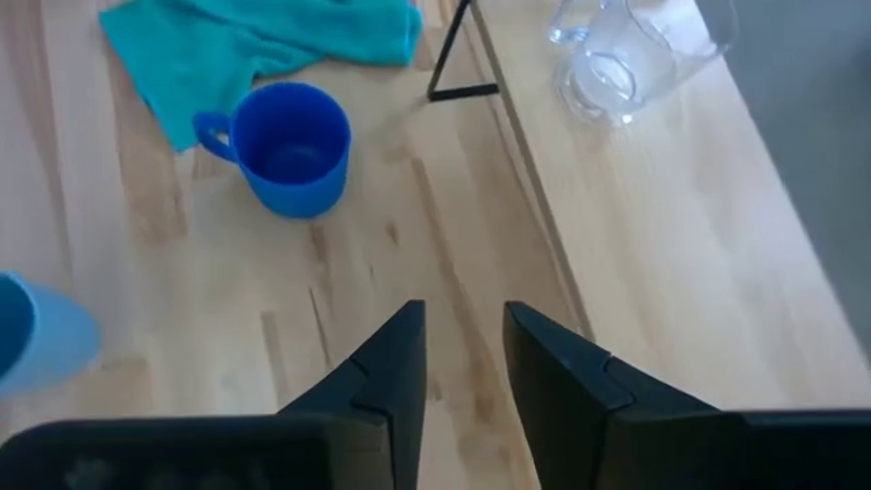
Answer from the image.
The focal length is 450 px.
Is the shelf board near column 653, row 232 still farther away than 40 cm along the line the tool tip is pointing? Reply YES or NO. NO.
Please report the left/right offset of the shelf board near column 653, row 232 from the gripper. Use a full sentence. Measured left/right from the fingertips, the shelf board near column 653, row 232 sits 13.8 cm to the right.
